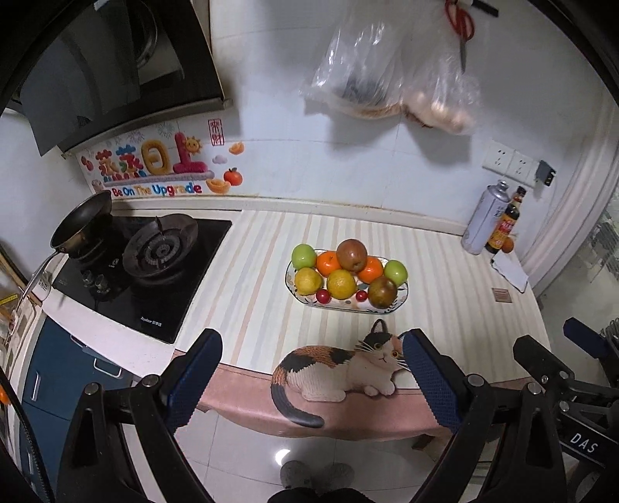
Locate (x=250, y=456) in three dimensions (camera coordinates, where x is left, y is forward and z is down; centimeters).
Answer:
(29.2, 83.7, 93.2)

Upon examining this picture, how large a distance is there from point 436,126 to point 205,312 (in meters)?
0.649

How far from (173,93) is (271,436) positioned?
1356mm

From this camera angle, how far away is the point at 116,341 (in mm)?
414

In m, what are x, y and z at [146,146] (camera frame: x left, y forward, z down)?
(0.545, 0.570, -0.387)

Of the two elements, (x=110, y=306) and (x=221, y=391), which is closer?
(x=221, y=391)

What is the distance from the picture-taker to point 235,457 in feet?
2.694

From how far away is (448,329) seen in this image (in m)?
0.467

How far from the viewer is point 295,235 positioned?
0.655 m

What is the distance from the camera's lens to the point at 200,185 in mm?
689

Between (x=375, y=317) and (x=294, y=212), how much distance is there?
0.404m

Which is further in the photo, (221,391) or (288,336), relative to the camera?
(288,336)

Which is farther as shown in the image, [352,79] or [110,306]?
[110,306]

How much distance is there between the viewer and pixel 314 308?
50.8 cm

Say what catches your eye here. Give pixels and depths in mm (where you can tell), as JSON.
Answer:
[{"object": "oval patterned plate", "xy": [402, 300], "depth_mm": 487}, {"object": "gas hob", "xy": [155, 252], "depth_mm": 581}, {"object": "black pan", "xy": [81, 221]}]

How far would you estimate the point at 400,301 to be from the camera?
491mm

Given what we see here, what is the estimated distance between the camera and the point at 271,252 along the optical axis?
612mm

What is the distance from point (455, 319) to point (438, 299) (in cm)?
6.7
